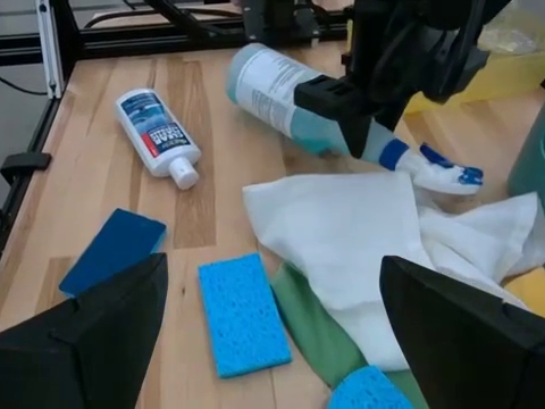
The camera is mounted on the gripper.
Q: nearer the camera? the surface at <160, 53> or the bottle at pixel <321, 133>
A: the bottle at pixel <321, 133>
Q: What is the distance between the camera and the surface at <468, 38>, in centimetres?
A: 27.7 centimetres
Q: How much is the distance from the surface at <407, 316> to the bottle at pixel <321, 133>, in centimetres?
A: 33.5 centimetres
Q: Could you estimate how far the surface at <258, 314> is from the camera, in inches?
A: 12.9 inches
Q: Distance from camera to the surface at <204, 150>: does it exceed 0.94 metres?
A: no
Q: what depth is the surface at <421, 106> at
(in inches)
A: 21.2 inches
